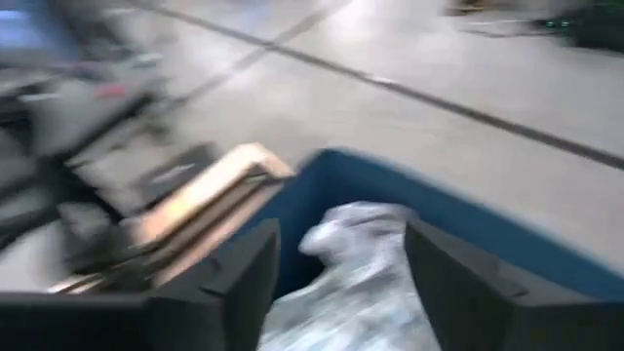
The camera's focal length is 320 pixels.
<question>i need the depth for pixel column 174, row 207
Reply in plain English.</question>
<answer>Seen from the camera, pixel column 174, row 207 lies at a depth of 73.6 centimetres.</answer>
<question>pixel column 456, row 320 further from lens than pixel column 32, row 252</question>
<answer>Nope.</answer>
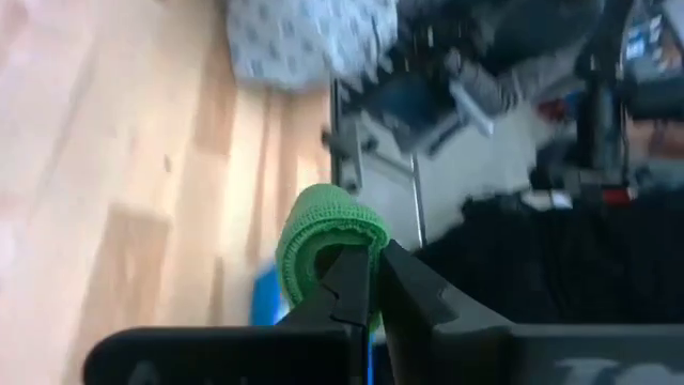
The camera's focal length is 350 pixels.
<question>i need the depth for pixel column 94, row 80
Reply in plain English.</question>
<answer>Seen from the camera, pixel column 94, row 80 lies at a depth of 29.4 centimetres.</answer>
<question>pixel column 372, row 37 further from lens than pixel column 210, row 94</question>
<answer>Yep.</answer>
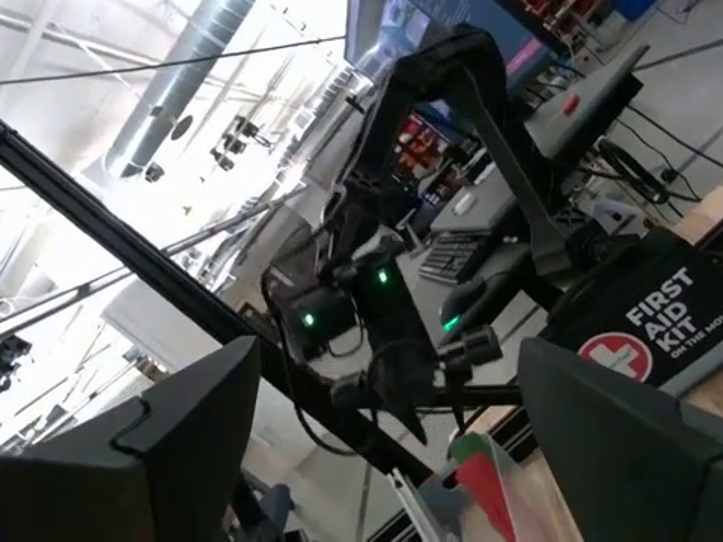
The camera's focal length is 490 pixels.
<question>i need the depth for pixel column 324, row 301
Reply in plain English.</question>
<answer>Seen from the camera, pixel column 324, row 301 lies at a depth of 46.3 centimetres.</answer>
<question>pixel column 214, row 45 further from lens than pixel column 38, row 387</question>
<answer>Nope.</answer>
